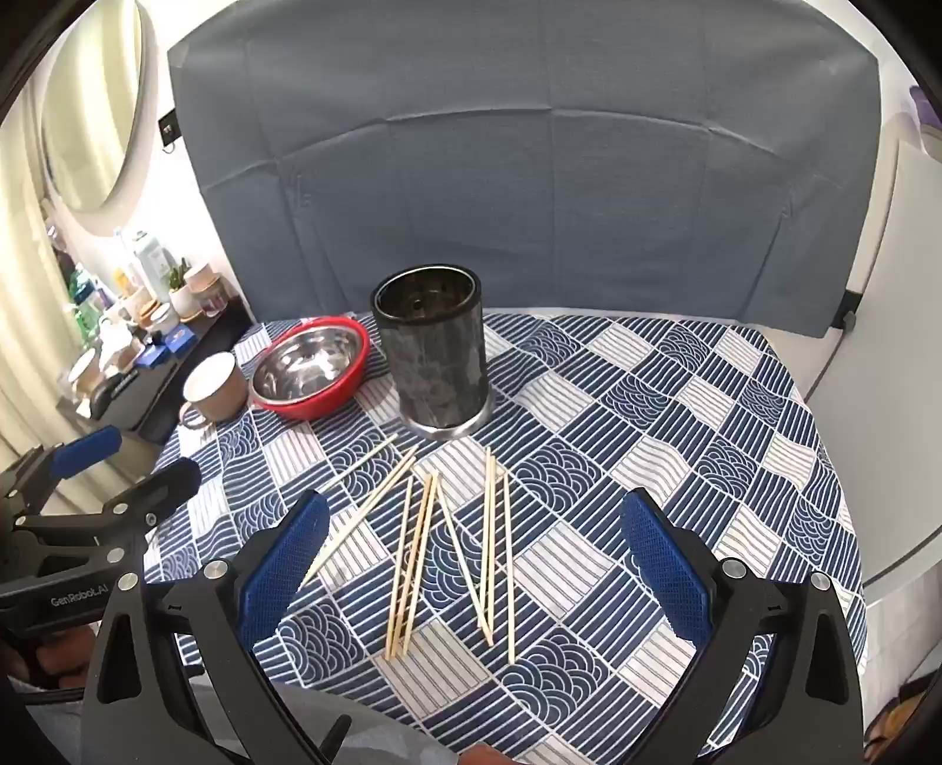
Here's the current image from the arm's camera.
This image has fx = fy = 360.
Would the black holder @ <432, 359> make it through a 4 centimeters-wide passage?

no

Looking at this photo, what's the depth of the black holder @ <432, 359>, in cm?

33.3 centimeters

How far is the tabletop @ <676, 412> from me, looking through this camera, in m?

0.397 meters

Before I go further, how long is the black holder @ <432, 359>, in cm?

19.5 centimeters

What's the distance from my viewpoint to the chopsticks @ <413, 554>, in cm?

31.6 centimeters

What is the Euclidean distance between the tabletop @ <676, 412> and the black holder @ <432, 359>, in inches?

11.9 inches

